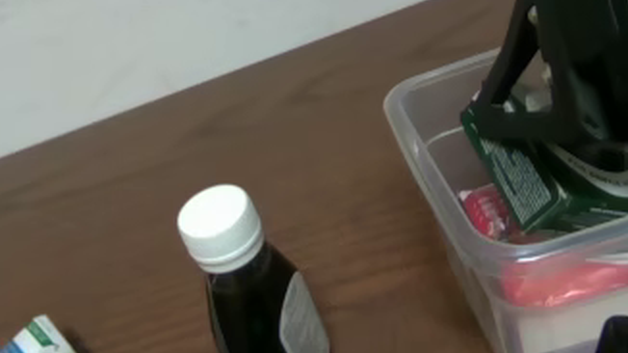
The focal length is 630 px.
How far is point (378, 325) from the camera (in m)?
0.31
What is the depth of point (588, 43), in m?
0.17
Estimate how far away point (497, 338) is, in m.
0.25
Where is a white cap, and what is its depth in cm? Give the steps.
Location: (220, 218)
Opposite edges: (202, 191), (240, 267)
Size in the image = sqrt((240 - 202)^2 + (267 - 191)^2) = 85 px
True size ≈ 3.3 cm
Depth = focal length * true size / size in the image = 630 * 3.3 / 85 = 24.5 cm
